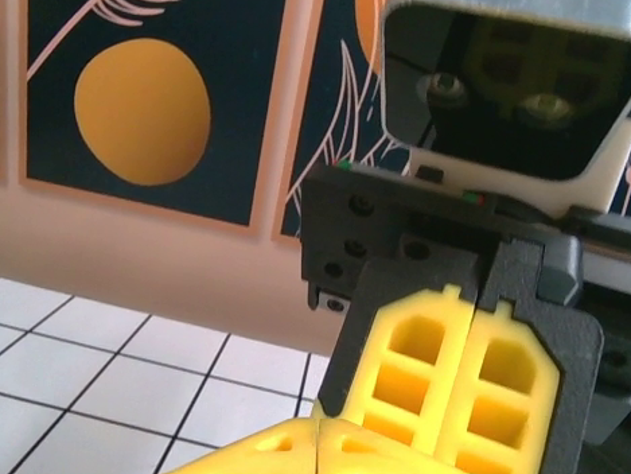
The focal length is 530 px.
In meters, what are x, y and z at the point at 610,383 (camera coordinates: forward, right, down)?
(0.146, 0.081, 0.040)

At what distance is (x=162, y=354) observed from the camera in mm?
574

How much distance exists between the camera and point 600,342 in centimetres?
10.9

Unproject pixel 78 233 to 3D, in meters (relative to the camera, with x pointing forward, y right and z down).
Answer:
(0.715, -0.321, -0.004)

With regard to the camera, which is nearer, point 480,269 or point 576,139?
point 576,139

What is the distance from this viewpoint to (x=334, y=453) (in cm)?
7.6

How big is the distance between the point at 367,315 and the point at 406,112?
0.145 ft

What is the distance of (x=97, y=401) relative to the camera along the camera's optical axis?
18.99 inches

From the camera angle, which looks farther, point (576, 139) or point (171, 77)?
point (171, 77)

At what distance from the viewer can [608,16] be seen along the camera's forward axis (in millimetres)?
78

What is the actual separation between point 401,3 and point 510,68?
0.02m

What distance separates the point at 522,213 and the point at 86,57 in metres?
0.65

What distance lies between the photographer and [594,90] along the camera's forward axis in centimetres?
8.9

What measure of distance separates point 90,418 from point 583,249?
452 millimetres

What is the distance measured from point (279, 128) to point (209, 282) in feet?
0.73

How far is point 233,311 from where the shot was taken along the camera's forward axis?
0.72m

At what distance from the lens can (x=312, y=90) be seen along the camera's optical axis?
0.64 meters

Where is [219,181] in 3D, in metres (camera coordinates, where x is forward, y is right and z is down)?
(0.680, -0.122, -0.071)

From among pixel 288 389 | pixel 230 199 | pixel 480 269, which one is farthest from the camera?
pixel 230 199

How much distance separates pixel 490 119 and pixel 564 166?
0.063ft

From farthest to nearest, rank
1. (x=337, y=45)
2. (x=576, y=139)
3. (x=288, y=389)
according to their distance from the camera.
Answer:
(x=337, y=45) → (x=288, y=389) → (x=576, y=139)

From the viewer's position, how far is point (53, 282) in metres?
0.73
